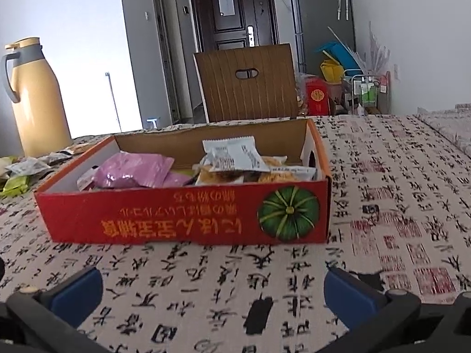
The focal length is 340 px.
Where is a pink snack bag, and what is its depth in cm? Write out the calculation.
Location: (125, 170)
Edges: (97, 170), (169, 170)
Size in the image = 169 − 97 = 72 px
True size ≈ 8.9 cm
Distance from the camera = focal length × true size ÷ size in the image = 340 × 8.9 ÷ 72 = 42.0 cm
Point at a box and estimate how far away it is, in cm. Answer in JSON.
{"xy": [291, 211], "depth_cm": 30.8}
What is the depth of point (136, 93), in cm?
288.7
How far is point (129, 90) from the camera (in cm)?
286.9
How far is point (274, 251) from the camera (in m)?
0.322
